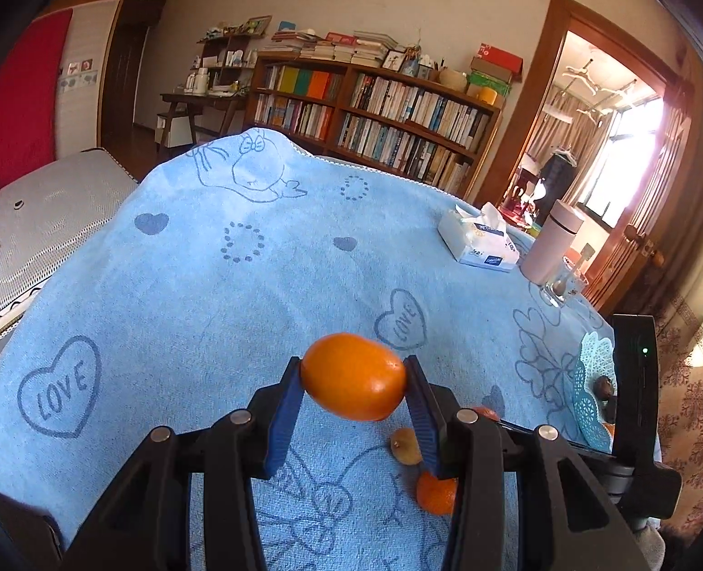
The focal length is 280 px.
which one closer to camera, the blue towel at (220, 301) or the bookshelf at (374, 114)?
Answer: blue towel
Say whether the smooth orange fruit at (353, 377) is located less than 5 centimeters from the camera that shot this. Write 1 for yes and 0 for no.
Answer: 0
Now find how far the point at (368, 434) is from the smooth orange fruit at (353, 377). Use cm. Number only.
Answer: 11.2
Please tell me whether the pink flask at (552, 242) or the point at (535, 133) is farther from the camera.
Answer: point at (535, 133)
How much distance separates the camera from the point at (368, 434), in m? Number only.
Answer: 0.181
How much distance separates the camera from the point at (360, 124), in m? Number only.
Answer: 1.395
